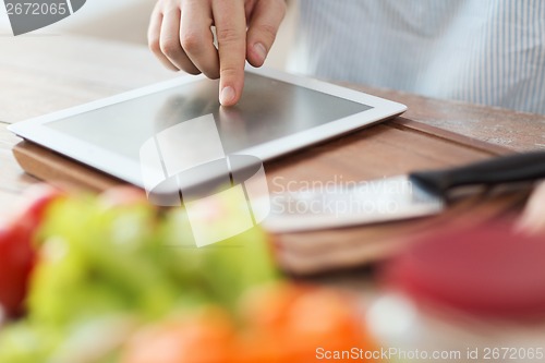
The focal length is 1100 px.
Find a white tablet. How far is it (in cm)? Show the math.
Location: (195, 97)
Opposite edges: (15, 133), (404, 107)
Span in pixels = sqrt((404 - 15)^2 + (133 - 107)^2) = 390 px
Actual span: about 28.3 cm
Depth = focal length * actual span / span in pixels = 1100 * 28.3 / 390 = 79.8 cm
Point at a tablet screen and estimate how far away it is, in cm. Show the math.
Location: (201, 99)
Opposite edges: (46, 125), (368, 106)
Span in pixels = sqrt((368 - 46)^2 + (125 - 106)^2) = 323 px
Actual span: about 23.8 cm
Depth = focal length * actual span / span in pixels = 1100 * 23.8 / 323 = 81.1 cm
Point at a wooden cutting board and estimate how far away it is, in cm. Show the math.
Location: (336, 166)
Opposite edges: (22, 166), (523, 192)
Span in pixels = sqrt((523 - 22)^2 + (192 - 166)^2) = 502 px
Actual span: about 33.3 cm
Depth = focal length * actual span / span in pixels = 1100 * 33.3 / 502 = 73.0 cm
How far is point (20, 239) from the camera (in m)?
0.598
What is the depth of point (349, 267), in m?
0.602
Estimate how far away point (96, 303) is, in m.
0.526
